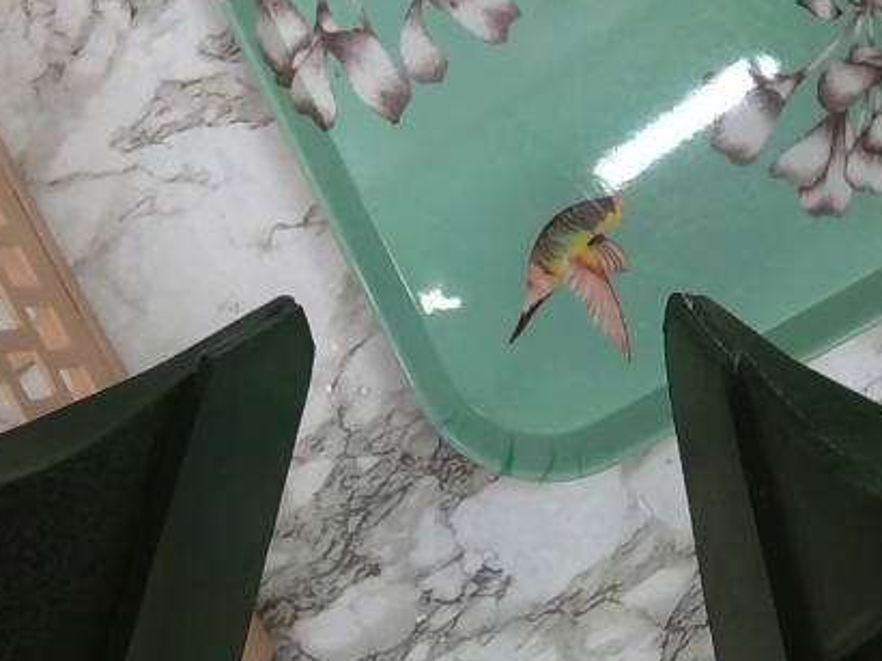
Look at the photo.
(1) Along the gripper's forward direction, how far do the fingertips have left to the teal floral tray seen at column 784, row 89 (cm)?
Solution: 13.0
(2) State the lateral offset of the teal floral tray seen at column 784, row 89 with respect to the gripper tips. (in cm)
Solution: right 9.5
